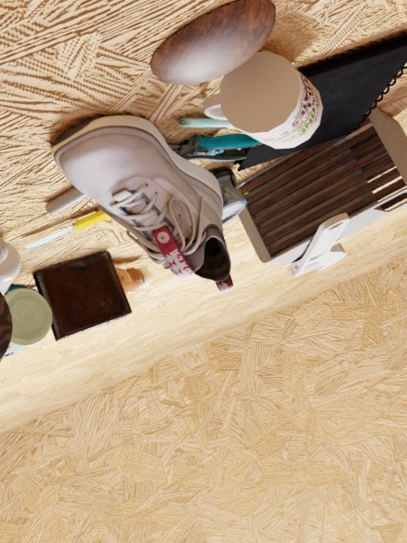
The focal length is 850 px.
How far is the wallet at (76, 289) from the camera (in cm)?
118.2
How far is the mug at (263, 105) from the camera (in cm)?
80.9
